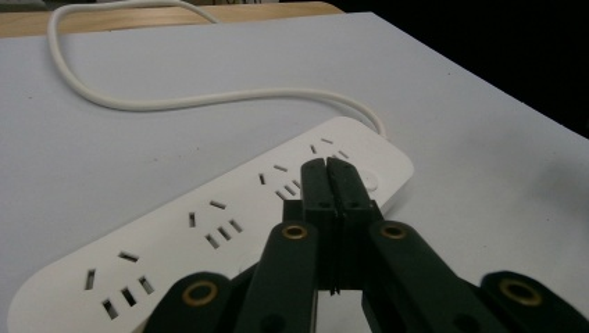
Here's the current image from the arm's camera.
The white power strip at (209, 229) has a depth from the camera of 0.13 m.
Looking through the camera, point (210, 56) is about 0.29 m away.
Between point (82, 83) and point (179, 200), the one that lies farther from the camera is point (82, 83).
Along the camera's viewing axis, point (467, 250) is 0.20 m out.
Point (460, 114) appears at a camera distance of 0.32 m.
Taking depth into account, the white power strip at (209, 229) and point (82, 83) are 0.17 m apart.
